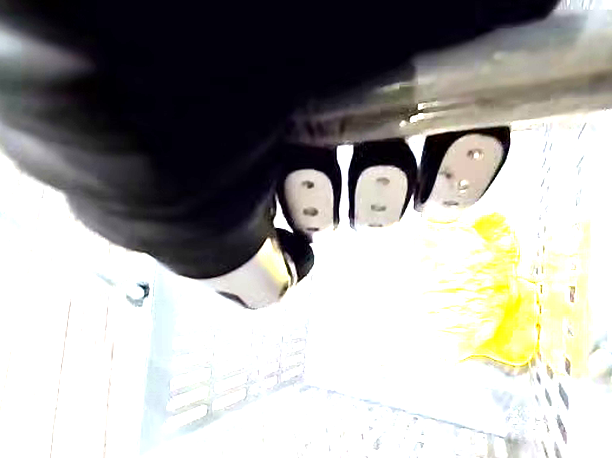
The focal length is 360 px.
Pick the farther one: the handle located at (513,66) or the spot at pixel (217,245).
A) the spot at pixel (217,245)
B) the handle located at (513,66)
A
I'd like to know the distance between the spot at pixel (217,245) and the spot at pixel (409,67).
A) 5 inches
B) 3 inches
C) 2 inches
C
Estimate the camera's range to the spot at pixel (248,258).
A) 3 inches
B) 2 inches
A
